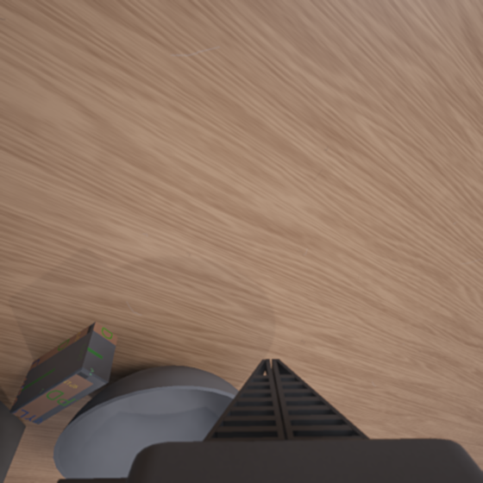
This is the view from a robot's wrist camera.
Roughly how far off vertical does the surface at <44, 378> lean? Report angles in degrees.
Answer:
0
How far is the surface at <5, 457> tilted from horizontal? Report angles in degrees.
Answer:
90
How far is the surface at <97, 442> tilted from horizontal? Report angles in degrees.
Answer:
51
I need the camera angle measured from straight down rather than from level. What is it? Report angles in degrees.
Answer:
33
